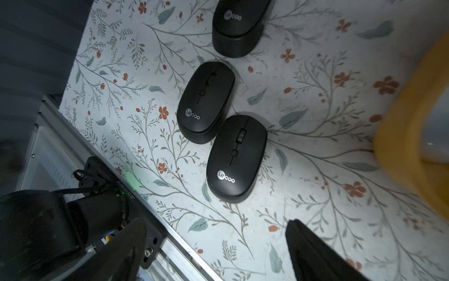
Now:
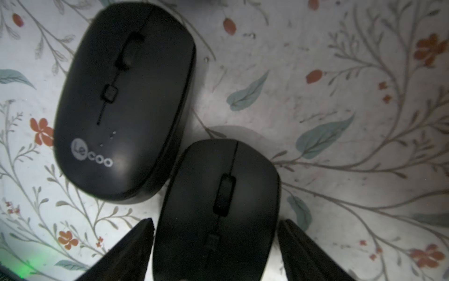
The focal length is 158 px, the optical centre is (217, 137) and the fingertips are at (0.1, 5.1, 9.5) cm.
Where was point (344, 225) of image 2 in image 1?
[305, 167]
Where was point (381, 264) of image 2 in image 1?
[328, 193]
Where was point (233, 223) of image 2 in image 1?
[243, 148]
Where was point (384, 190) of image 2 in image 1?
[326, 148]
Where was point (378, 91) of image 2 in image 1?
[318, 97]
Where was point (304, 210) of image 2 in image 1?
[283, 157]
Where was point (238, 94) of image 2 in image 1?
[252, 98]
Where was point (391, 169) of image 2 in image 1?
[329, 136]
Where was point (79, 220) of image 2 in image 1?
[170, 157]
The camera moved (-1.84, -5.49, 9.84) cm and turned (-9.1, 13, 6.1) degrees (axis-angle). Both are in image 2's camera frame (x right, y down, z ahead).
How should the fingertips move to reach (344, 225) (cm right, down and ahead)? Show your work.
Same point in image 1: (305, 167)
Lens distortion: small
Corrected for the turn = (305, 167) rotated by (9.1, -13, -6.1) degrees = (263, 133)
Disparity in y = 133 - 225 = -92 px
Pixels from centre = 133 - 137 = -4 px
Depth = (focal length * move down - pixels from centre * move ahead) / disparity = (158 * (-5.49) - (-4) * 9.84) / (-92) = (-867.42 - (-39.36)) / (-92) = -828.06 / (-92) = 9.0 cm
Right of the camera: about 7.3 cm
Down from the camera: about 4.7 cm
Offset = (right, down, depth) - fingertips = (7.3, 4.7, 9.0) - (0.1, 5.1, 9.5) = (7.2, -0.4, -0.5) cm
Would closing now pinch that exact spot? no
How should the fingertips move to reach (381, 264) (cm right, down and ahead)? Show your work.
Same point in image 1: (328, 193)
Lens distortion: small
Corrected for the turn = (328, 193) rotated by (9.1, -13, -6.1) degrees = (282, 153)
Disparity in y = 153 - 264 = -111 px
Pixels from centre = 153 - 137 = 16 px
Depth = (focal length * move down - pixels from centre * move ahead) / disparity = (158 * (-5.49) - 16 * 9.84) / (-111) = (-867.42 - 157.44) / (-111) = -1024.86 / (-111) = 9.2 cm
Right of the camera: about 9.6 cm
Down from the camera: about 6.9 cm
Offset = (right, down, depth) - fingertips = (9.6, 6.9, 9.2) - (0.1, 5.1, 9.5) = (9.5, 1.8, -0.3) cm
Would closing now pinch that exact spot? no
